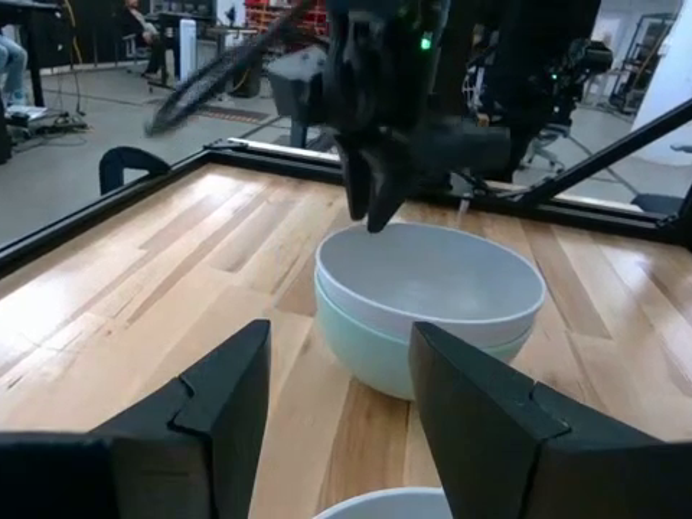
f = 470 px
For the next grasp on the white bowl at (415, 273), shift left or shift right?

Right.

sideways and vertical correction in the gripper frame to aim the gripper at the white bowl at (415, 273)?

Right 74 mm; down 75 mm.

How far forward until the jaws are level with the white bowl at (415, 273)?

Roughly 242 mm.

